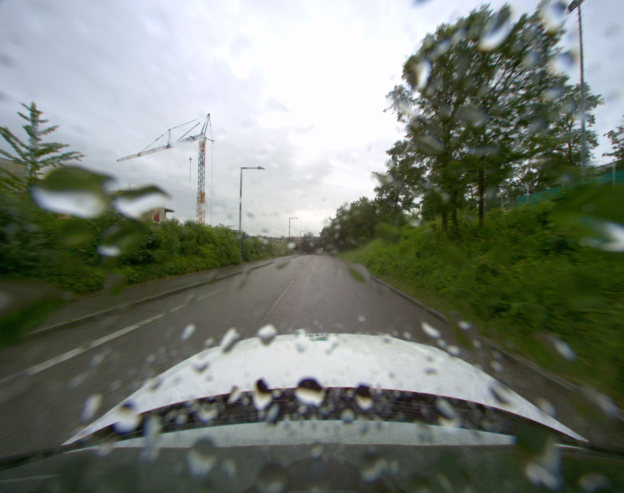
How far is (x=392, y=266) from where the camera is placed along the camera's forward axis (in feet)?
35.2

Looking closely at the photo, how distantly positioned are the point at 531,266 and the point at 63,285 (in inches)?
437

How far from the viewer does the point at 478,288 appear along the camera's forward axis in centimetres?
486

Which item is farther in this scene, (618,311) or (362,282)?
(362,282)

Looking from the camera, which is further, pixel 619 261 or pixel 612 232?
pixel 612 232

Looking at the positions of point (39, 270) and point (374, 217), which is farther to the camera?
point (374, 217)

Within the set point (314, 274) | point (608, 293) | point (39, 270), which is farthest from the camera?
point (314, 274)

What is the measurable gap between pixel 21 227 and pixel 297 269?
40.6ft

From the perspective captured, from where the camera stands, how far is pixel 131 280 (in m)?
8.45

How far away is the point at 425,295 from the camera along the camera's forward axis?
6.43 m

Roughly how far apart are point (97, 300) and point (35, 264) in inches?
60.9

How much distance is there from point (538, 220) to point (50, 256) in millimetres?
12838

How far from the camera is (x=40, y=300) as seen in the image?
567cm

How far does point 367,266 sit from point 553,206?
9431 mm

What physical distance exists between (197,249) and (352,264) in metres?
11.3

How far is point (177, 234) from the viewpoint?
12951mm

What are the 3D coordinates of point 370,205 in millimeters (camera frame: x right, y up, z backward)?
(7588, 5459, -32567)

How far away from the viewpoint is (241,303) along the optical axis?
21.1 feet

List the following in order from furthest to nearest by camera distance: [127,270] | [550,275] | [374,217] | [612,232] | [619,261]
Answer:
[374,217], [127,270], [612,232], [619,261], [550,275]

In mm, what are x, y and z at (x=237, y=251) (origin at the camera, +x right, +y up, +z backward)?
(-6422, -525, -19008)

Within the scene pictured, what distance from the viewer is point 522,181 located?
1057 inches

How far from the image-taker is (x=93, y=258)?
766 cm

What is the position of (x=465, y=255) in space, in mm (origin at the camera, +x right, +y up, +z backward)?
(4524, -298, -7090)
